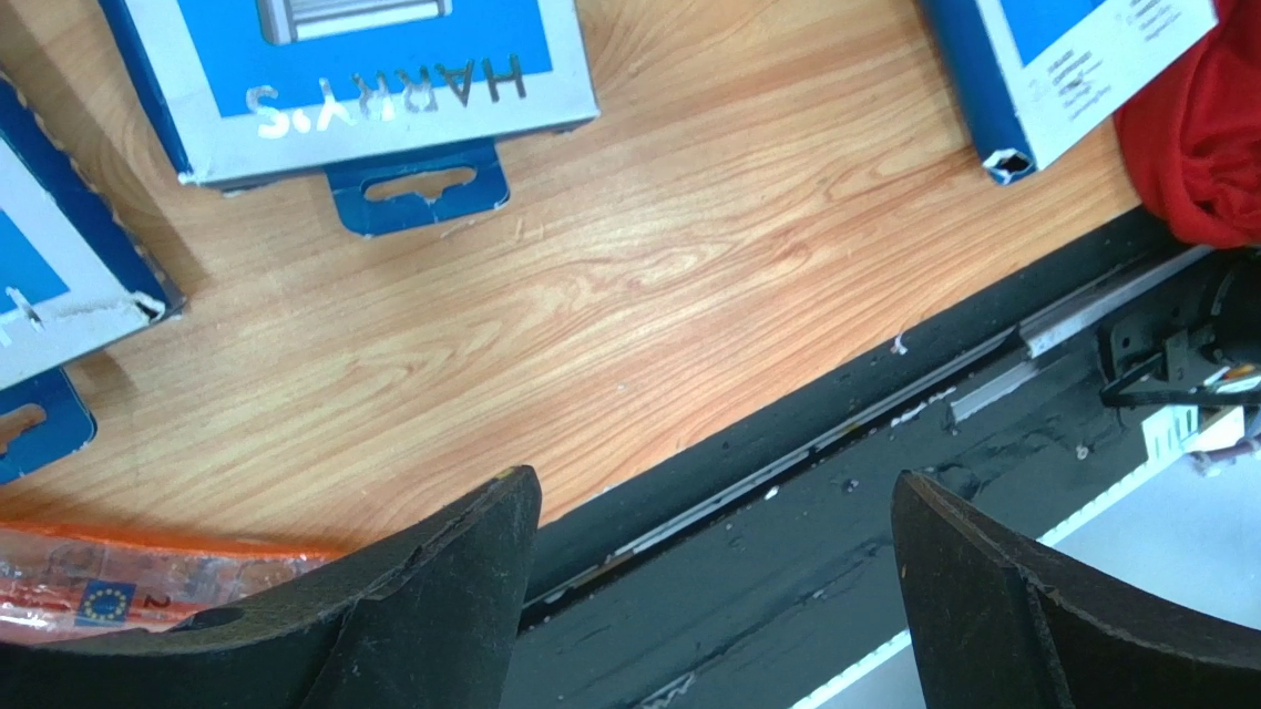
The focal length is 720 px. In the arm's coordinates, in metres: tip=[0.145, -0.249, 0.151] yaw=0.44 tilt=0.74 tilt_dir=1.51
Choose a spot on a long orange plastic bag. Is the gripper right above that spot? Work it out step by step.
Long orange plastic bag: pixel (91, 581)
Where the gripper would land: (565, 363)
Error right in the picture: about -0.148 m
Error up in the picture: about -0.052 m
Picture right, in the arm's axes = (cos(yaw), sin(yaw)) = (cos(0.44), sin(0.44)) = (0.905, 0.426)
Picture up, in the arm's axes = (-sin(yaw), cos(yaw)) = (-0.426, 0.905)
Move = error right * picture right + error up * picture up = -0.148 * (0.905, 0.426) + (-0.052) * (-0.426, 0.905) = (-0.112, -0.110) m
New position = tip + move = (0.145, -0.249) + (-0.112, -0.110) = (0.033, -0.359) m
Distance to move = sqrt((-0.112)^2 + (-0.110)^2) = 0.157 m
Lined up (within 0.02 m)? 0.157 >= 0.02, so no
